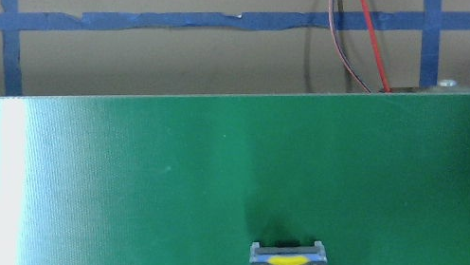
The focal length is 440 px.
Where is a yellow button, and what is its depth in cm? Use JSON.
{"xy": [285, 262], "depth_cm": 16.8}
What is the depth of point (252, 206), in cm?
18.9
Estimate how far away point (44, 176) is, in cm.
19.0
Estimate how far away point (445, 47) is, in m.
0.245
